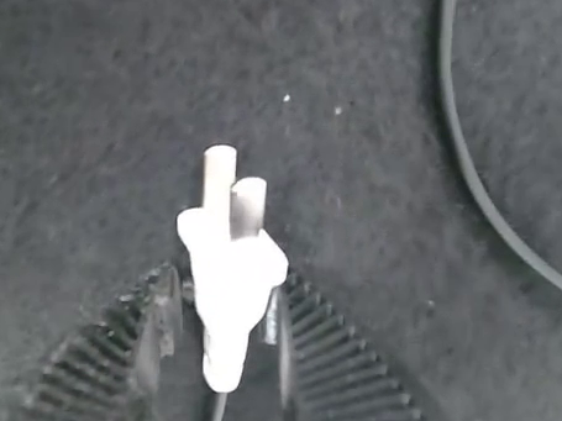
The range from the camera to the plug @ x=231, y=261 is 0.11 meters.
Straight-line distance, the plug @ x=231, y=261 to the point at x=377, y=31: 0.05 meters.
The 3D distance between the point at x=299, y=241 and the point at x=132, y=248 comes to 0.04 meters.
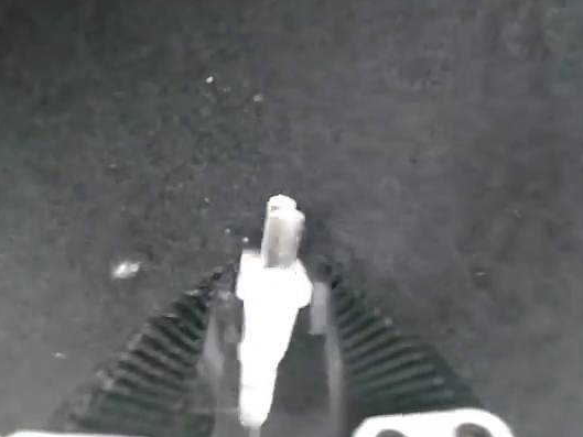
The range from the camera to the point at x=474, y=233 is 0.12 meters.
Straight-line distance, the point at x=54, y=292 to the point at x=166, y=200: 0.04 meters.
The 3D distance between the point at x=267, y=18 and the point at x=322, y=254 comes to 0.06 meters.
